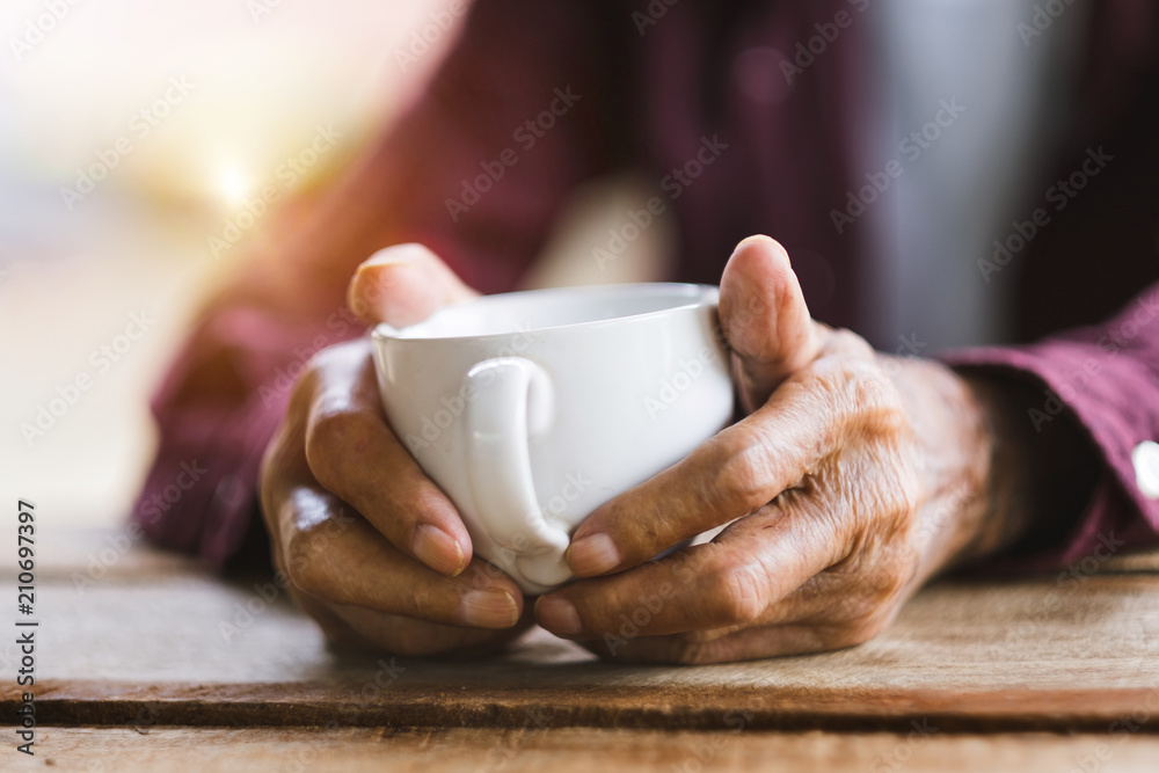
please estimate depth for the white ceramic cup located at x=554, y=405 28.7 cm
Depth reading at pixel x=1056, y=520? 41.9 cm
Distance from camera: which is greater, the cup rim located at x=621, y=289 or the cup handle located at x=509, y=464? the cup rim
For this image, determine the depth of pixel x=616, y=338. 28.8 cm
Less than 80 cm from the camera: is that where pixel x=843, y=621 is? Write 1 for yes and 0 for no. 1
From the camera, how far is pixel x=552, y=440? 28.7 cm
